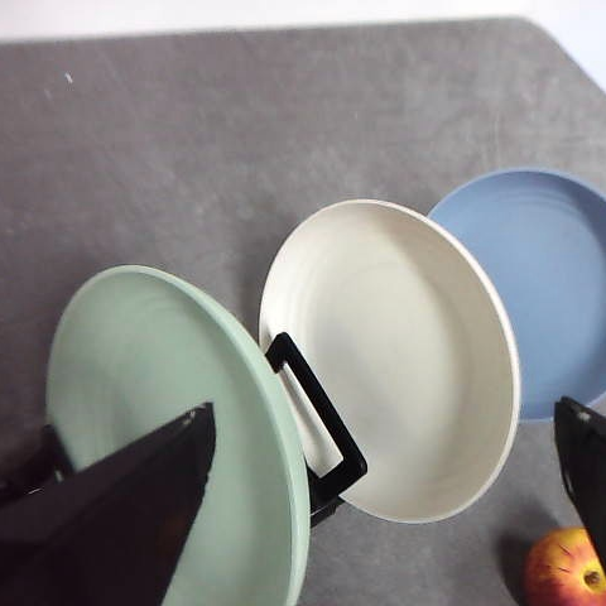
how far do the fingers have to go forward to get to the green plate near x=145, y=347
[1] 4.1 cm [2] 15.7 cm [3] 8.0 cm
2
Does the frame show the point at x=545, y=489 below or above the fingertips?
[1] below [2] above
1
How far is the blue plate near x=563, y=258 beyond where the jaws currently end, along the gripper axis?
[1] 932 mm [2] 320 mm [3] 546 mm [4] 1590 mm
2
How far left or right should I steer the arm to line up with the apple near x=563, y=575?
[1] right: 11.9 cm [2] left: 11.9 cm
1
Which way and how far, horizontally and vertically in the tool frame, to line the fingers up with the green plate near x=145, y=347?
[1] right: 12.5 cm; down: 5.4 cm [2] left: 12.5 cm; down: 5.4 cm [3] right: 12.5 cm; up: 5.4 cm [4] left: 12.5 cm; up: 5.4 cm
2
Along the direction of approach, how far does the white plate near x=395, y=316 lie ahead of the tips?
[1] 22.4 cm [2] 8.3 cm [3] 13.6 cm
1
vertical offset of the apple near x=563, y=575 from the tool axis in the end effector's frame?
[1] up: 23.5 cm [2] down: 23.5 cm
2
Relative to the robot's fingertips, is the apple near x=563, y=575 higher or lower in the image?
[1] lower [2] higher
1
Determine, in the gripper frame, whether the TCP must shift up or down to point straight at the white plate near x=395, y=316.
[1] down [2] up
1
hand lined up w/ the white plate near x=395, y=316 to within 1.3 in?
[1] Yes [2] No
2
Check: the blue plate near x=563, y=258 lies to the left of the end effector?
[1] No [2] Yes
1
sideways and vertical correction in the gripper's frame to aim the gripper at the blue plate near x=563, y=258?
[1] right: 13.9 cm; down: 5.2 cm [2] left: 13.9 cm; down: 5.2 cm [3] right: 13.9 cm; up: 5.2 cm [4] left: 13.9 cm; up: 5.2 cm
1
